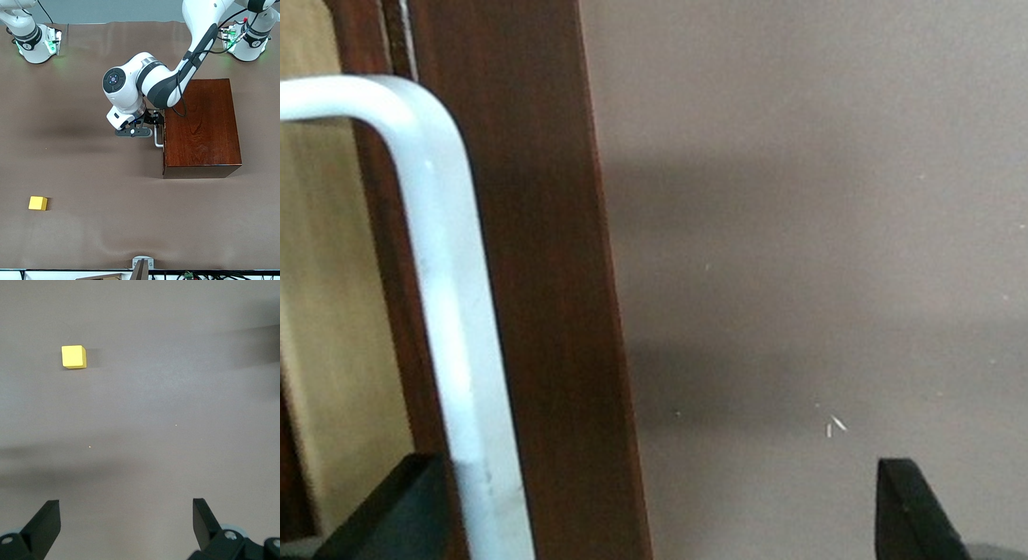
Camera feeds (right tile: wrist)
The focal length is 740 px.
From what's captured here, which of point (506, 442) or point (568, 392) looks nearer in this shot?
point (506, 442)

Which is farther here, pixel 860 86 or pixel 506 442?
pixel 860 86

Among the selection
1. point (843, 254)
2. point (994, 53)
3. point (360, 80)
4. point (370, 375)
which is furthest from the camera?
point (843, 254)

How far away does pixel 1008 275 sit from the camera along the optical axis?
0.25 metres

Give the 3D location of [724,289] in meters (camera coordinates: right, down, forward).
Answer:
(0.028, 0.003, 0.286)

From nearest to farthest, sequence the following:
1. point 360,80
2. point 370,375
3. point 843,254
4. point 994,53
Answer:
point 360,80 < point 370,375 < point 994,53 < point 843,254

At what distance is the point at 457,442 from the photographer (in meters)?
0.15

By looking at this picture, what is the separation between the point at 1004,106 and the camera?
23.6 centimetres

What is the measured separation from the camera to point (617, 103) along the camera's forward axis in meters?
0.28

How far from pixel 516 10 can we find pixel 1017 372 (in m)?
0.21

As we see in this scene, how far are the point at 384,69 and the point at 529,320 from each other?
0.295 ft

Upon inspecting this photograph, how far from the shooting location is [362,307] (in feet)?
0.52

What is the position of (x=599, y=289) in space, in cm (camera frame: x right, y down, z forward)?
(-2.1, 0.3, 28.6)

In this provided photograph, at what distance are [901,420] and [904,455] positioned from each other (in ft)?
0.05

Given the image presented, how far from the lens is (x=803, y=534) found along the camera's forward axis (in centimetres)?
30.5

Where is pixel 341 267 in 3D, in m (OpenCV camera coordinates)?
(-0.063, -0.003, 0.152)

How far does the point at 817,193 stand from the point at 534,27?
0.376 feet

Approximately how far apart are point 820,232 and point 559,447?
4.69 inches

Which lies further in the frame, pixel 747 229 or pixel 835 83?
pixel 747 229

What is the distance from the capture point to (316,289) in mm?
146

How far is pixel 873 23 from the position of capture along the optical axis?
0.24 metres

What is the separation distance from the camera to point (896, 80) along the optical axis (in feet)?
0.80

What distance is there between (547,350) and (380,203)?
0.304ft
